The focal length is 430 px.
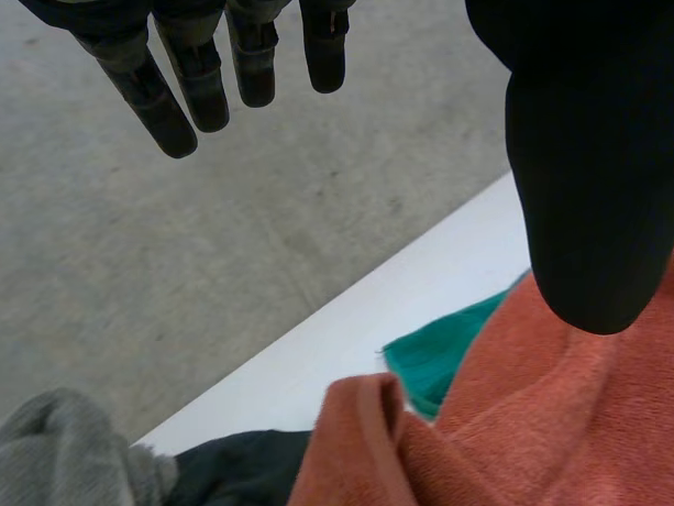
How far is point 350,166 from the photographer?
70.3 centimetres

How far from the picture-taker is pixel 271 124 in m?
0.643

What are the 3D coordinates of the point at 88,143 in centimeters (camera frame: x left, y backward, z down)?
(31.2, -54.1, -13.8)

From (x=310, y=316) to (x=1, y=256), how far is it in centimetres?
39.8

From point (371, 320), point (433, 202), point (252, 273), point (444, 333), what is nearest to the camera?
point (444, 333)

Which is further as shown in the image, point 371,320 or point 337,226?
point 337,226

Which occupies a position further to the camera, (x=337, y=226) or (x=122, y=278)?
(x=337, y=226)

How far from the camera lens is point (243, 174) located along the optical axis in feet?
2.059

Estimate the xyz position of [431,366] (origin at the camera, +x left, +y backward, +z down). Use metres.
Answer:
(-0.077, -0.350, 0.093)

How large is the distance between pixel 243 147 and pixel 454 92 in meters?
0.409

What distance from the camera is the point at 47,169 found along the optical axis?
52.4cm

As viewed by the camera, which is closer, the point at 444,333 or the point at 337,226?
the point at 444,333

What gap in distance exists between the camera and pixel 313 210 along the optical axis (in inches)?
26.64

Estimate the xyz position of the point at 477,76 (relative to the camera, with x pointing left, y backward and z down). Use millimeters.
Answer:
(-263, -805, -330)

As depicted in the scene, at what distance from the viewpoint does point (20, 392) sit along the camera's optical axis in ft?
1.706

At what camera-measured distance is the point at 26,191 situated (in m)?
0.515

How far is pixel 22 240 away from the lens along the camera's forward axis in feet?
1.689

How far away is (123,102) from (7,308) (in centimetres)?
28.9

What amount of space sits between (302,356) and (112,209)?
30.9cm

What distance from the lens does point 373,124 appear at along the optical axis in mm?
718

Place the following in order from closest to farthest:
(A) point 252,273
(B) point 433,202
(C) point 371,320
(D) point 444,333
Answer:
(D) point 444,333
(C) point 371,320
(A) point 252,273
(B) point 433,202

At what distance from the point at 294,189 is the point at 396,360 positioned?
354mm

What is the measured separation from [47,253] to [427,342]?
18.26 inches
